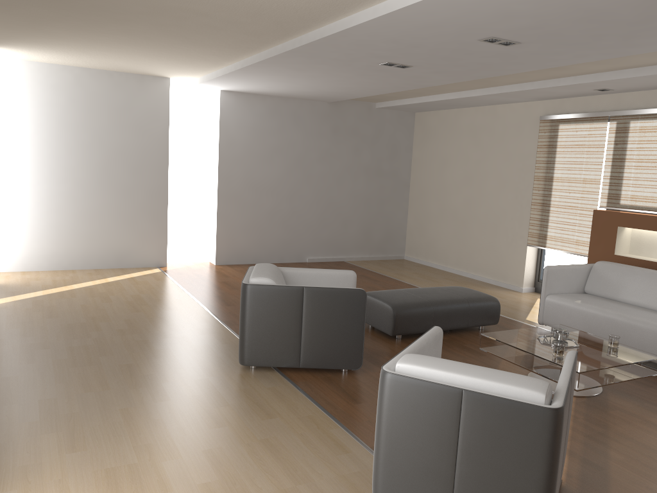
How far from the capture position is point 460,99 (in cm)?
758

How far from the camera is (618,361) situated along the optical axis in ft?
12.9

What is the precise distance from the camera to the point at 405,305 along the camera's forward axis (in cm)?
512

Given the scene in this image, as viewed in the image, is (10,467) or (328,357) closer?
(10,467)

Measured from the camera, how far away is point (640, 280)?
5.45m

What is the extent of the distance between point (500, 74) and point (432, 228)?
3966 mm

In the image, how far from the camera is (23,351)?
4336 millimetres

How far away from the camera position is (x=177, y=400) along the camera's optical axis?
3613mm

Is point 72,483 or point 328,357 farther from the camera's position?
point 328,357

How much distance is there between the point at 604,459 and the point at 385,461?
4.79 ft

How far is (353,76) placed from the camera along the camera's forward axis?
623cm

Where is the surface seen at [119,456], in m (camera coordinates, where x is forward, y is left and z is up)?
(2.90, 1.07, -1.07)

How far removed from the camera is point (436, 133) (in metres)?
9.14

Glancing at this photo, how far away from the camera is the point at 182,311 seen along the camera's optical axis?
574 cm

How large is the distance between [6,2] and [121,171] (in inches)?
137

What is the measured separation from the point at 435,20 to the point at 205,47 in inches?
102

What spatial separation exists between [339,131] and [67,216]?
4.17m

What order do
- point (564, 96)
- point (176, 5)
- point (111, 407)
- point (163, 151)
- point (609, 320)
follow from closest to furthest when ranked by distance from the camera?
point (111, 407) < point (176, 5) < point (609, 320) < point (564, 96) < point (163, 151)

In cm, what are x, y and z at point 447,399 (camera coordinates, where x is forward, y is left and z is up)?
(233, -49, -63)

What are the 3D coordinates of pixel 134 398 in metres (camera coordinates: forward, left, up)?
(3.60, 1.23, -0.96)

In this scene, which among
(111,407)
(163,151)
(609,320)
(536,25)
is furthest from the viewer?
(163,151)

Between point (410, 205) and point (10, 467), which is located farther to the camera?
point (410, 205)

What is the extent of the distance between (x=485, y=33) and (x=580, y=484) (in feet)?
9.64
